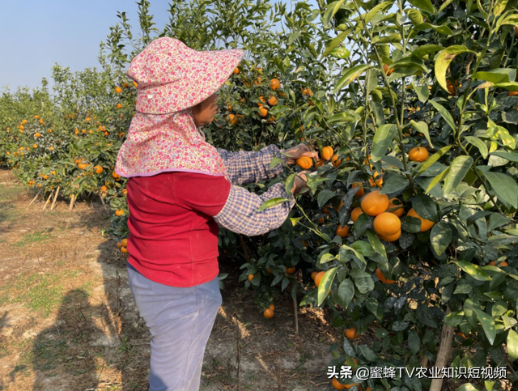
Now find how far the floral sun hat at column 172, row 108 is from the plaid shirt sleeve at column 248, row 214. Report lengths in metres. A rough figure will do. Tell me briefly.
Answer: My estimate is 0.4 m.
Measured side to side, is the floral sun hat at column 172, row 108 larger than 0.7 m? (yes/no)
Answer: no
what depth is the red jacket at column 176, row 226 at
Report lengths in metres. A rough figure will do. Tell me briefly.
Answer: 1.6 m.
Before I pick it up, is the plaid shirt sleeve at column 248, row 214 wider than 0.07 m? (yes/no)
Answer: yes
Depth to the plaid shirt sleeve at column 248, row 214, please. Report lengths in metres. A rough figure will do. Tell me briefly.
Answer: 1.6 m.
